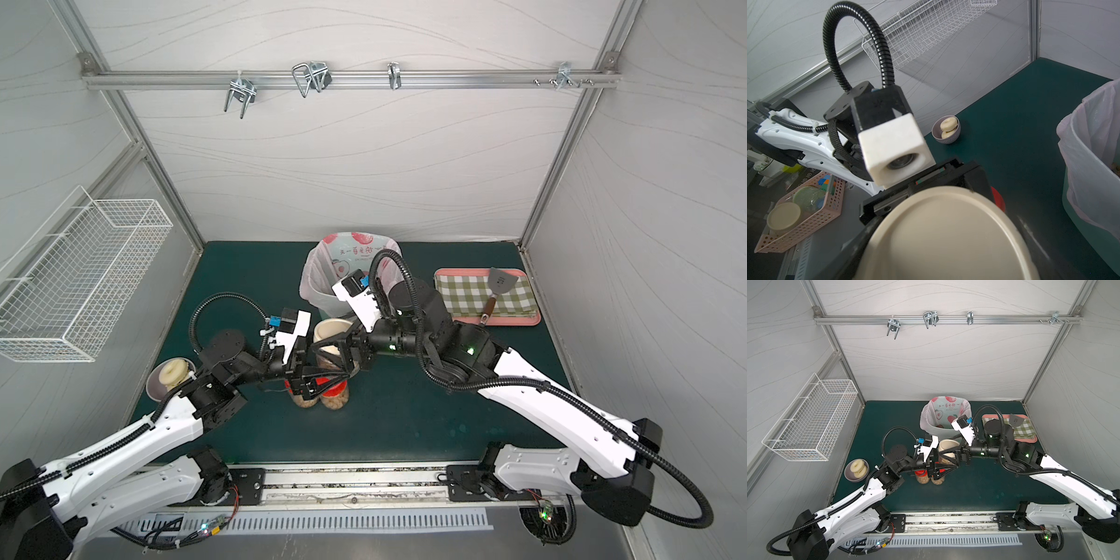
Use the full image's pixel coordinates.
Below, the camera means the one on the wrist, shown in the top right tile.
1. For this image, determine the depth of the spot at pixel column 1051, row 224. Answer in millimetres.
343
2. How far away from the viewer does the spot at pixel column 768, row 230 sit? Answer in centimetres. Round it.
63
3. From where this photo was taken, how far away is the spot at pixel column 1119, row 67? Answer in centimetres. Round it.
45
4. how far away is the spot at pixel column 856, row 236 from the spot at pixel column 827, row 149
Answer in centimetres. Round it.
30
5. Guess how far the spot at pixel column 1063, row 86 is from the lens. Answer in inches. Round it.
22
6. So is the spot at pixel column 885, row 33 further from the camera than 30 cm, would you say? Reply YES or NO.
YES.
